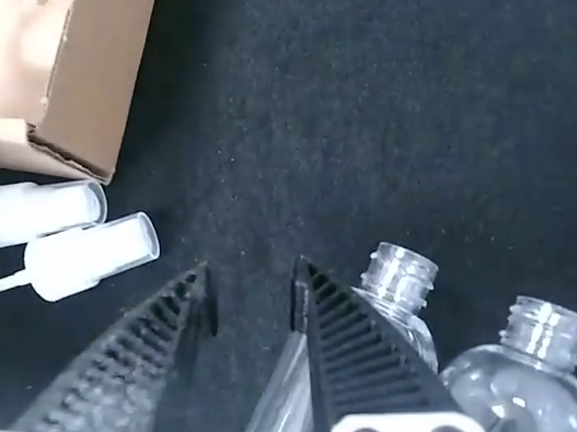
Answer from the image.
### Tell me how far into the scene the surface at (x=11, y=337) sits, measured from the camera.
It's 21.5 cm away.

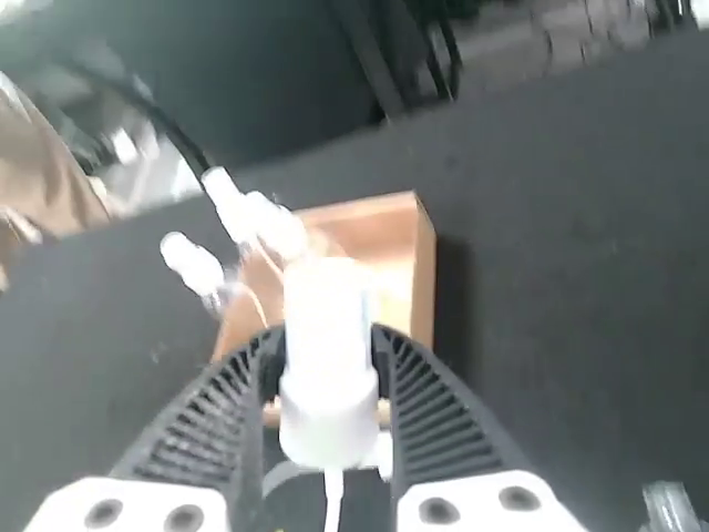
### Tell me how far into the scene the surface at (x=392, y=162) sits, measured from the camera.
It's 45.9 cm away.

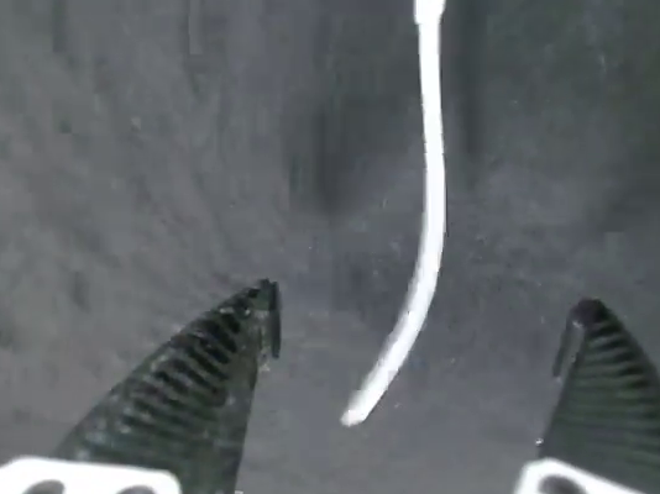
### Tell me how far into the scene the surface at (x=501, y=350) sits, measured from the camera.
It's 16.0 cm away.

